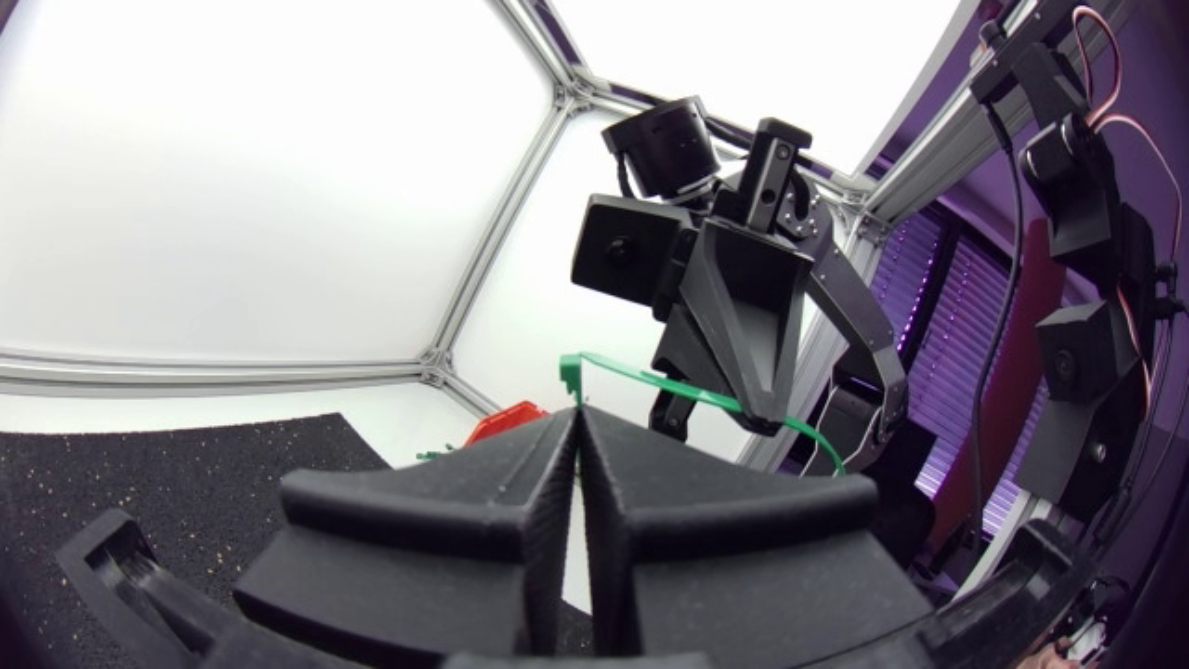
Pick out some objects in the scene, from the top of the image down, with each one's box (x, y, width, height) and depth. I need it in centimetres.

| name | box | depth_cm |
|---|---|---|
| purple window blind | [871, 216, 69, 133] | 204.8 |
| red plastic object | [464, 401, 84, 45] | 75.4 |

